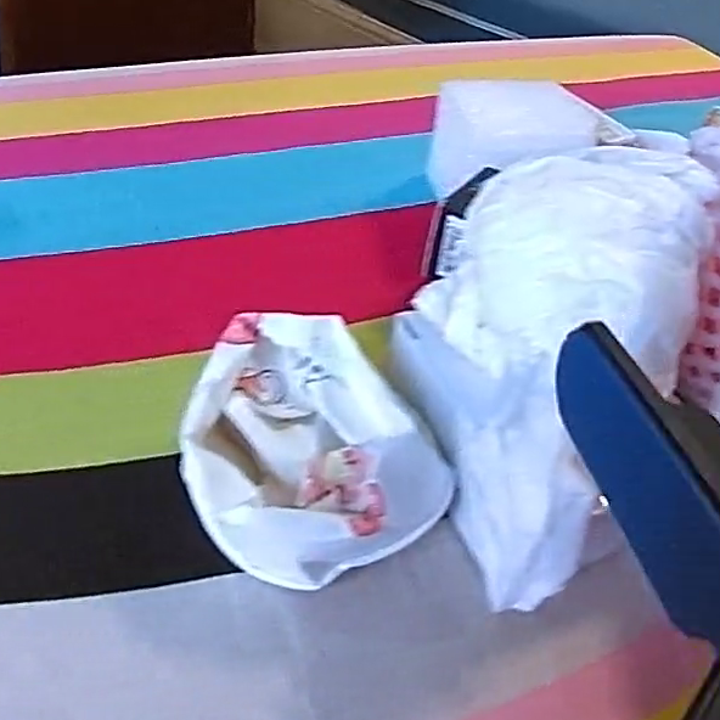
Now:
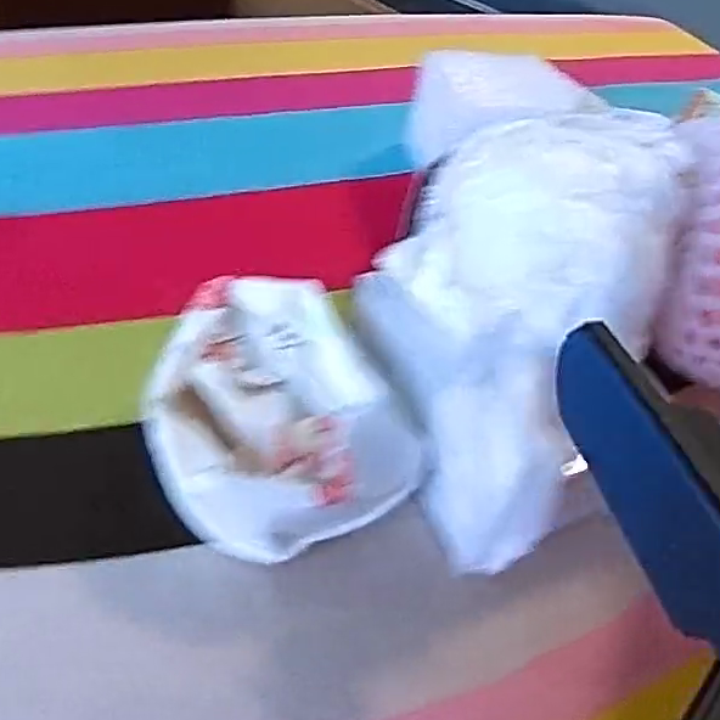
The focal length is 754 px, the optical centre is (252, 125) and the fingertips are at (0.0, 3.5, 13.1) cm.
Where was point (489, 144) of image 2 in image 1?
[512, 185]
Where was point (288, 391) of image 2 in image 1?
[317, 424]
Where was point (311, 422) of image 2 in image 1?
[340, 455]
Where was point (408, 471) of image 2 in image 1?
[436, 500]
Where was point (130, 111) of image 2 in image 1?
[152, 150]
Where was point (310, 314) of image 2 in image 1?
[337, 347]
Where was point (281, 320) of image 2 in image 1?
[307, 353]
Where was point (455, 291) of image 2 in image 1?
[484, 333]
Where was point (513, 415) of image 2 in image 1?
[542, 456]
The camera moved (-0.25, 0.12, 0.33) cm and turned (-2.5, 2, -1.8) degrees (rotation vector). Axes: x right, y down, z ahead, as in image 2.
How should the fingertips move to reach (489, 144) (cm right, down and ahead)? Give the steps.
Same point in image 1: (512, 185)
Lens distortion: too large to triangulate
Estimated depth ≈ 19.9 cm
Right of the camera ≈ 6.5 cm
Down from the camera ≈ 0.5 cm
Offset = (right, down, depth) − fingertips = (6.5, 0.5, 19.9) − (0.0, 3.5, 13.1) = (6.5, -3.0, 6.8) cm
Between the fingers? no
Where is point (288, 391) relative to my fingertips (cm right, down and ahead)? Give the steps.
Same point in image 1: (317, 424)
Lens distortion: too large to triangulate
Estimated depth ≈ 19.0 cm
Right of the camera ≈ 1.0 cm
Down from the camera ≈ 7.0 cm
Offset = (right, down, depth) − fingertips = (1.0, 7.0, 19.0) − (0.0, 3.5, 13.1) = (1.0, 3.5, 5.9) cm
Between the fingers? no
